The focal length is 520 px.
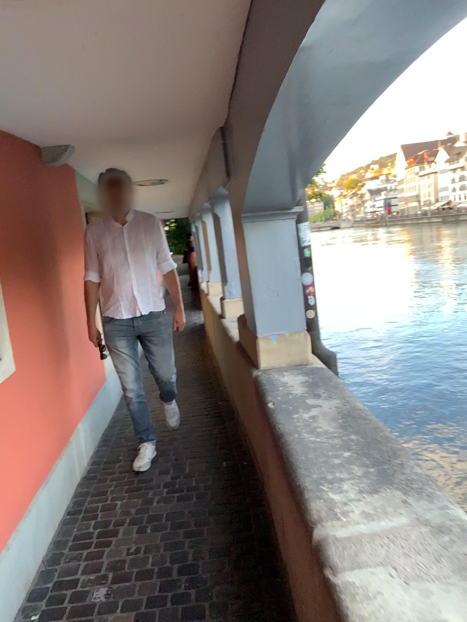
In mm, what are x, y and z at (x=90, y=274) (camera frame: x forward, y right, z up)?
(3555, -978, 204)

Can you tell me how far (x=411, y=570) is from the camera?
1138 millimetres

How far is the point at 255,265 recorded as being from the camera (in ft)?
9.57

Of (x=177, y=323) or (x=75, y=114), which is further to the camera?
(x=177, y=323)

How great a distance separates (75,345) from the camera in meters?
3.60

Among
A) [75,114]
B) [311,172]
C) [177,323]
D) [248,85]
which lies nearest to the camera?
[248,85]

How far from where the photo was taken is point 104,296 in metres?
3.53

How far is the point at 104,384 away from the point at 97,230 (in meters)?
1.63

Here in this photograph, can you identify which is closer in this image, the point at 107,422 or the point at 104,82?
the point at 104,82

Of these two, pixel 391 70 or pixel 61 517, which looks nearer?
pixel 391 70

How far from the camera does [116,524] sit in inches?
106

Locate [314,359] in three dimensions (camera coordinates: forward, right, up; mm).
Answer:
(2949, 464, -316)

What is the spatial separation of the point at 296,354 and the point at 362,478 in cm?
138

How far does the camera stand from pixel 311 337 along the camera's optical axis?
121 inches

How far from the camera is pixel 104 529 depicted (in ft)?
8.70

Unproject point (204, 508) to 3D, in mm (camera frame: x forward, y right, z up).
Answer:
(2787, -151, -1098)

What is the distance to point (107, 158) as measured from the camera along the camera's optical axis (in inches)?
140

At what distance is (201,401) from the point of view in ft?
15.1

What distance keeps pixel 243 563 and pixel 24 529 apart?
999 millimetres

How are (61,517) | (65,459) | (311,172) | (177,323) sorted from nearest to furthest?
(311,172) → (61,517) → (65,459) → (177,323)

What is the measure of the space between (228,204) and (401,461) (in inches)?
61.8

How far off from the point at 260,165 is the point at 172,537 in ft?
5.92

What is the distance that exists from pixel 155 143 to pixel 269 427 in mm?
2017
